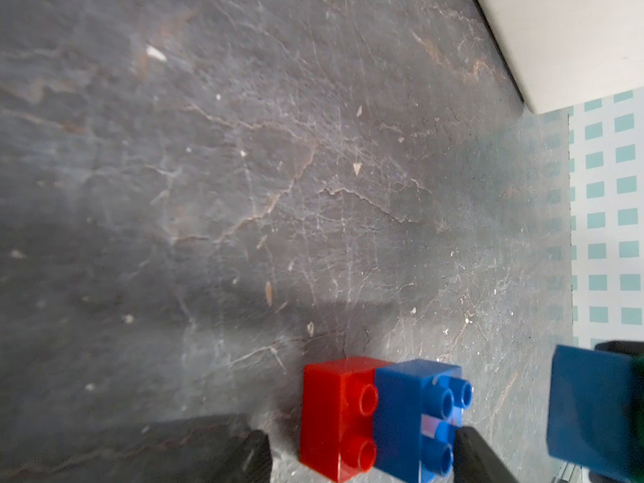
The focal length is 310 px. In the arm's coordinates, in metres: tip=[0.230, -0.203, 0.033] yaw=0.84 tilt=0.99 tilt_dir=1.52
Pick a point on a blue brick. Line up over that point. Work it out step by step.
Blue brick: at (424, 391)
Spot straight below the gripper: (345, 442)
Gap right in the picture ≈ 0.016 m
Gap up in the picture ≈ 0.015 m
Picture right, in the arm's axes = (cos(yaw), sin(yaw)) = (cos(0.84), sin(0.84)) = (0.667, 0.745)
Picture up, in the arm's axes = (-sin(yaw), cos(yaw)) = (-0.745, 0.667)
Move = gap right * picture right + gap up * picture up = 0.016 * (0.667, 0.745) + 0.015 * (-0.745, 0.667) = (-0.001, 0.022) m
Goal = tip + move = (0.230, -0.203) + (-0.001, 0.022) = (0.229, -0.181) m
Length of the move = sqrt((-0.001)^2 + 0.022^2) = 0.022 m
Lined up to begin with (within 0.02 m)? 0.022 >= 0.02, so no
